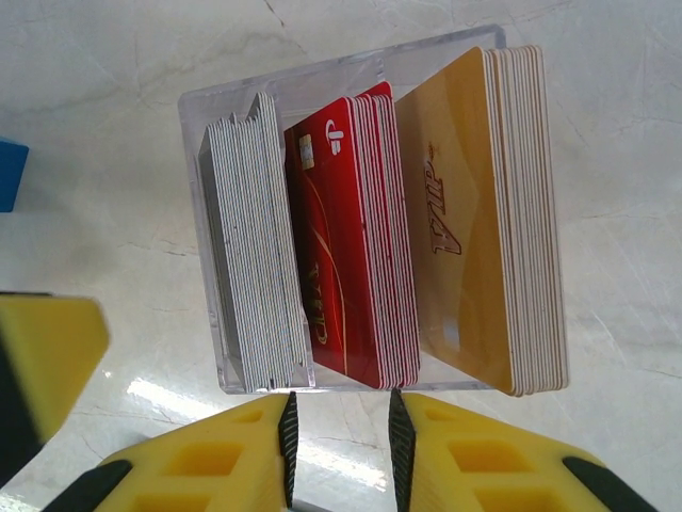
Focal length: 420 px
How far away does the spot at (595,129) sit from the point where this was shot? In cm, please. 17
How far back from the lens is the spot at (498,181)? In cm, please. 10
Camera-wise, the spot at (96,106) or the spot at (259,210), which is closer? spot at (259,210)
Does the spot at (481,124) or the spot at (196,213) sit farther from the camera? spot at (196,213)
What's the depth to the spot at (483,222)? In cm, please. 11
